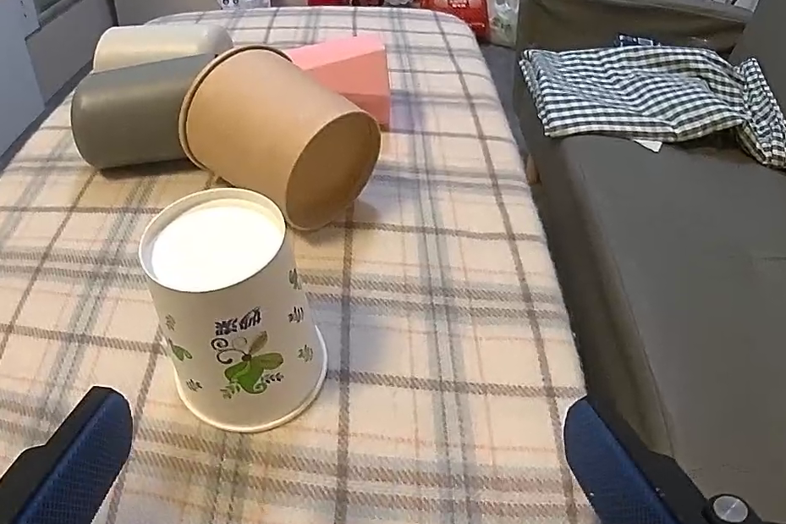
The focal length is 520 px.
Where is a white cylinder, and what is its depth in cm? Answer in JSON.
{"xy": [244, 345], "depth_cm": 18.0}
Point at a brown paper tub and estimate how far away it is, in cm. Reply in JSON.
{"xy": [258, 119], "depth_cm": 26.2}
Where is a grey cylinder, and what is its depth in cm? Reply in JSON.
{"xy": [127, 112], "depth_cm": 30.6}
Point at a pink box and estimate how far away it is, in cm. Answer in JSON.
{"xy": [352, 66], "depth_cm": 34.1}
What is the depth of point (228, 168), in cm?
28.2
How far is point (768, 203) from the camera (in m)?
0.64
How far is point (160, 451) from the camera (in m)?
0.20
